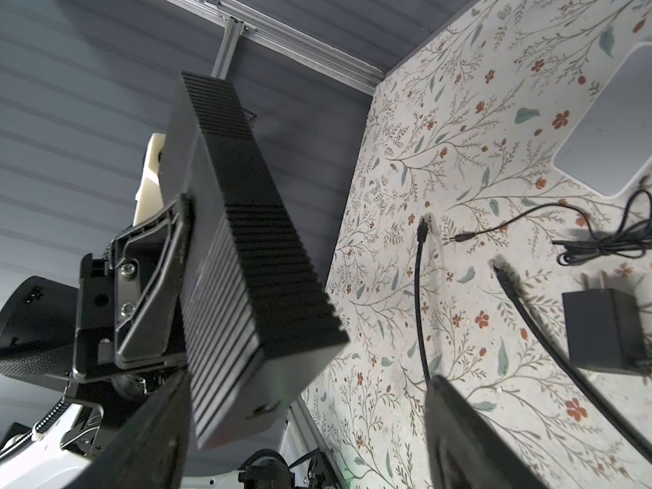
From the hand's current position, the plug at column 603, row 319 is to the right.
As far as I can tell, the plug at column 603, row 319 is 224 millimeters from the camera.
